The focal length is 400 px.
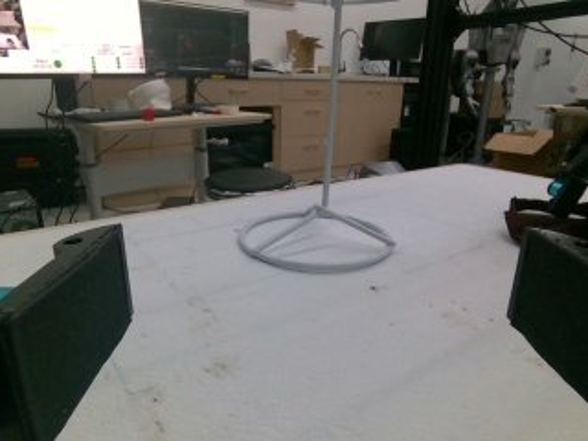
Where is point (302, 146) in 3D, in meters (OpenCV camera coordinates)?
(0.053, -0.497, 2.669)

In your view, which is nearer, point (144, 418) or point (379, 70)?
point (144, 418)

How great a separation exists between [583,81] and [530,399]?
0.953ft

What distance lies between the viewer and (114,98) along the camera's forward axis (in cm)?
188.2

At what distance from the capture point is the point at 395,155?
2815mm

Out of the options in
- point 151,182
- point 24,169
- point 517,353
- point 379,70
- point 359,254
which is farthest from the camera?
point 379,70

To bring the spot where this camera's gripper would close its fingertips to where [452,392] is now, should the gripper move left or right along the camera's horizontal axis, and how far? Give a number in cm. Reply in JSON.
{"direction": "right", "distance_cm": 7.0}

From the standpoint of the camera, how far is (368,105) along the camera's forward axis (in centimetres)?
276.8

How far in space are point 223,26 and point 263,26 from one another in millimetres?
1057

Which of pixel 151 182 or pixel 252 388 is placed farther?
pixel 151 182

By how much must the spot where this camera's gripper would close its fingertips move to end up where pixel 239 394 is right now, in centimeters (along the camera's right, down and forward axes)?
(-3.1, 7.4, 7.3)

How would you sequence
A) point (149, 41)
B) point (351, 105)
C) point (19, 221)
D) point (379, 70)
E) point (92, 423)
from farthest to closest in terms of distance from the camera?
point (379, 70) → point (351, 105) → point (149, 41) → point (19, 221) → point (92, 423)

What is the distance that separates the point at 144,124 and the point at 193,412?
1350 mm

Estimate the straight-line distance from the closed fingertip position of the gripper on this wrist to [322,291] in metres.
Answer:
0.173

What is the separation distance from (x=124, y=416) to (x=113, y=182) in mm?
1792

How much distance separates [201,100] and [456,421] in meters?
2.217

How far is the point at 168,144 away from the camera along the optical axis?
2214mm

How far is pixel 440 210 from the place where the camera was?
18.37 inches

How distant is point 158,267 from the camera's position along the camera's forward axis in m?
0.310

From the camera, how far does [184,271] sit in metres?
0.306

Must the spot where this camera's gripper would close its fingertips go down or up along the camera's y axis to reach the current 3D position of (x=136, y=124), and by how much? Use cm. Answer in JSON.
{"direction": "up", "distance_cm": 34.1}

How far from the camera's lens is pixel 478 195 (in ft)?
1.754

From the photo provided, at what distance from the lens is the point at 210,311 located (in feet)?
0.831

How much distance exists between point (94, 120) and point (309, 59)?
191.7 cm

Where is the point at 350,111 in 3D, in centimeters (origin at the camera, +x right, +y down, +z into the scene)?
(37.4, -73.5, 269.6)

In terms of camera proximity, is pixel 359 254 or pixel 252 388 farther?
pixel 359 254

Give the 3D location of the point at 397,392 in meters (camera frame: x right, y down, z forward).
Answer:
(0.049, 0.082, 0.191)
